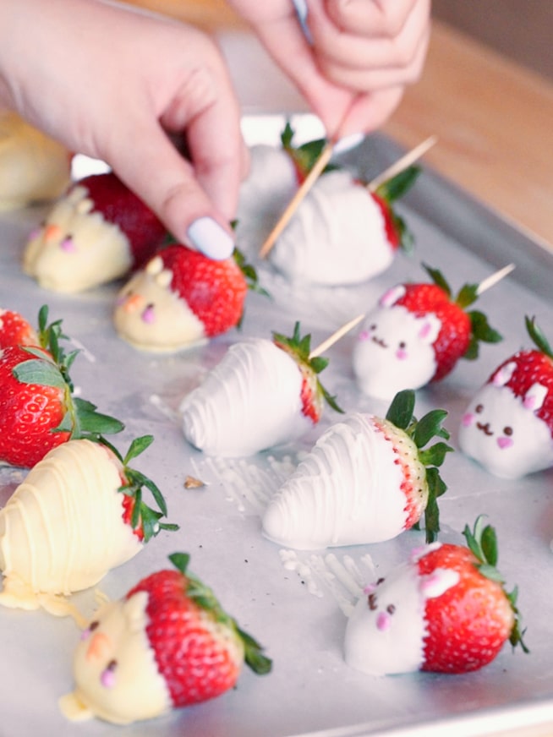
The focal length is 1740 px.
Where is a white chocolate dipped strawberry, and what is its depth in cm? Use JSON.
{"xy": [158, 651], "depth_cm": 36.5}
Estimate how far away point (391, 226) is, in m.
0.579
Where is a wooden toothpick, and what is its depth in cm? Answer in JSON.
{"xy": [402, 163], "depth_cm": 58.1}
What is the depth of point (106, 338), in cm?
51.3
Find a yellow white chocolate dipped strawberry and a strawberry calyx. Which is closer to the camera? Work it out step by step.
Yellow white chocolate dipped strawberry: at (92, 237), depth ≈ 53.9 cm
Strawberry calyx: at (424, 455), depth ≈ 43.5 cm
Comparison: 43.5 < 53.9
Answer: strawberry calyx
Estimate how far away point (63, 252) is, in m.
0.534
